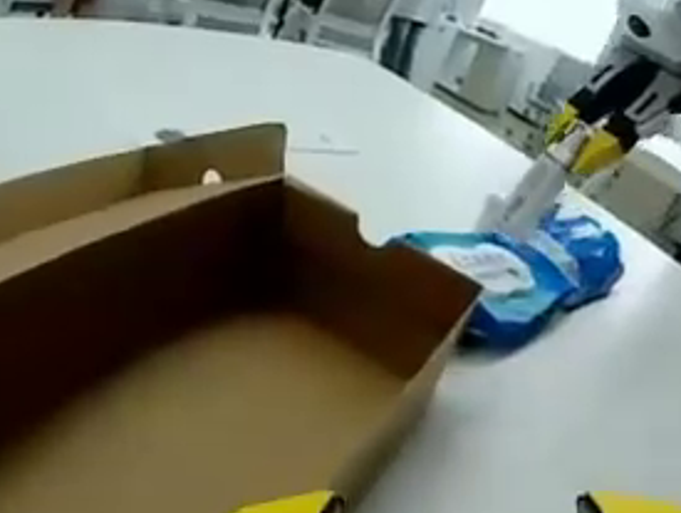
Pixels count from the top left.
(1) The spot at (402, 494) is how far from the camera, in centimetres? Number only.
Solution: 26.4
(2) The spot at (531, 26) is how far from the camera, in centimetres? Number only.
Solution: 487.7
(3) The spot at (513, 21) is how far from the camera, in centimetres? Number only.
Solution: 503.2
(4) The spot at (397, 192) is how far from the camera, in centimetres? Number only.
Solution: 61.2
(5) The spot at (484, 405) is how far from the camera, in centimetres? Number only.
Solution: 34.1
